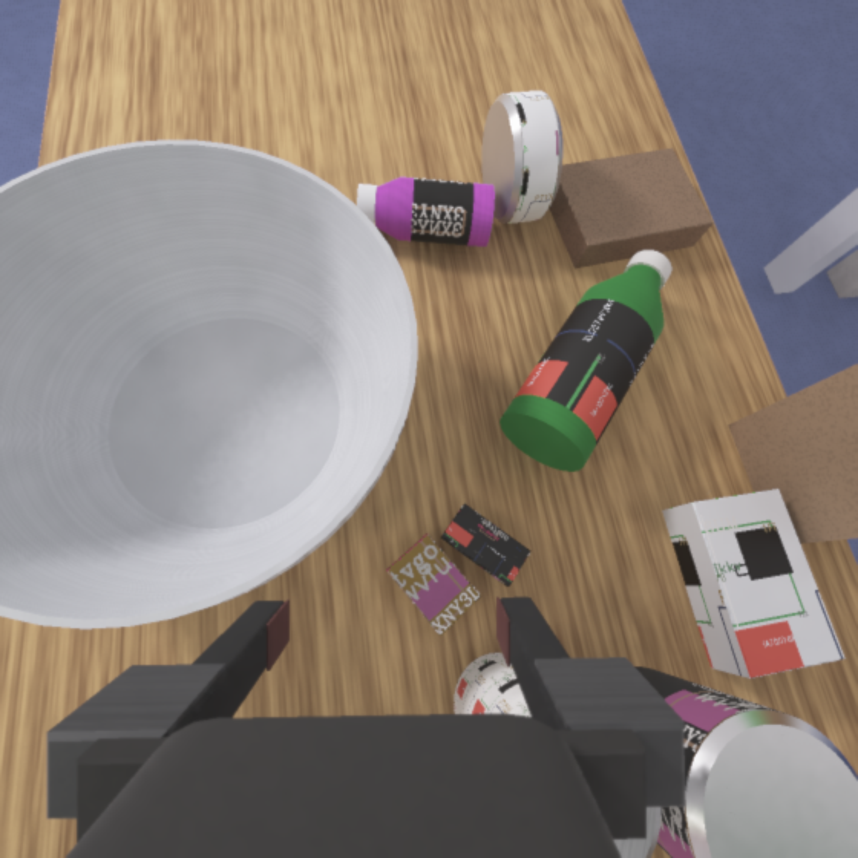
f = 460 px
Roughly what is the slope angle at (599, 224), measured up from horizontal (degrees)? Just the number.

0

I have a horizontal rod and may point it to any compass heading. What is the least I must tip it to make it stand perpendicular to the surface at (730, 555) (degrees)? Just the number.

90

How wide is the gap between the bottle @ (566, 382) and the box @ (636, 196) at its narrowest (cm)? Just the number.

1.8

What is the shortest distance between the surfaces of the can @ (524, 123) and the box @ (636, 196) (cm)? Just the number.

1.7

